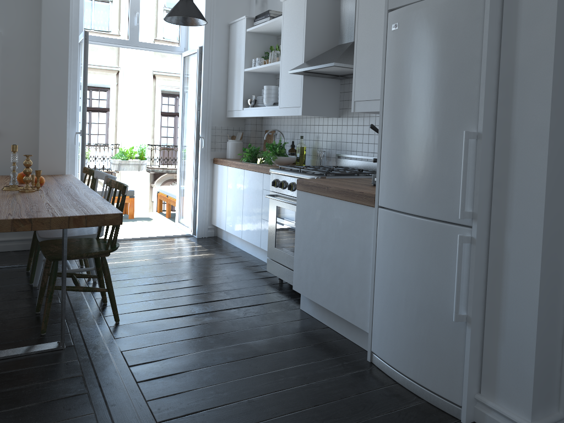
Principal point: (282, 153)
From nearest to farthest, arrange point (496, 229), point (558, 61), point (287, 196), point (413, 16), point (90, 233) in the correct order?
point (558, 61) → point (496, 229) → point (413, 16) → point (90, 233) → point (287, 196)

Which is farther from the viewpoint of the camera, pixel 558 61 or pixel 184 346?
pixel 184 346

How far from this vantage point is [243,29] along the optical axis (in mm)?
5041

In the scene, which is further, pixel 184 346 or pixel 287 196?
pixel 287 196

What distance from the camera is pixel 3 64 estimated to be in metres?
4.32

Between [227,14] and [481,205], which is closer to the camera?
[481,205]

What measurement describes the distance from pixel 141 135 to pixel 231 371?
1141 cm

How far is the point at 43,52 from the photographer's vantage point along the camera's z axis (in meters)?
4.30

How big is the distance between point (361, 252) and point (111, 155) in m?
11.3

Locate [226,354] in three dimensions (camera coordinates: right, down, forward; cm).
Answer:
(-29, 105, 253)

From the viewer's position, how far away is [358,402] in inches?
83.8

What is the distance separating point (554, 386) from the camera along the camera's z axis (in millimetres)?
1893

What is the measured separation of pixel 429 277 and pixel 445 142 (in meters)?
0.60

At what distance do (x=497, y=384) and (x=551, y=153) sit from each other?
95 centimetres

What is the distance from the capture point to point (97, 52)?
41.0 ft

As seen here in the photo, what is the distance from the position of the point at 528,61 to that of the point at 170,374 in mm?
2086

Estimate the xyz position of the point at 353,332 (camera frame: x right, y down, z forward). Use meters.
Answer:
(0.41, 1.02, 2.76)

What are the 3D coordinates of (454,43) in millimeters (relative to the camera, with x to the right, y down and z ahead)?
(732, -467, 2063)

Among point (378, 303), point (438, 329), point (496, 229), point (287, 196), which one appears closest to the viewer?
point (496, 229)

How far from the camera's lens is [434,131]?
2.14 m

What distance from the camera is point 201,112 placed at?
524 cm

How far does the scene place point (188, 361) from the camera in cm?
245

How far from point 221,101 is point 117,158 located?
6.64 feet
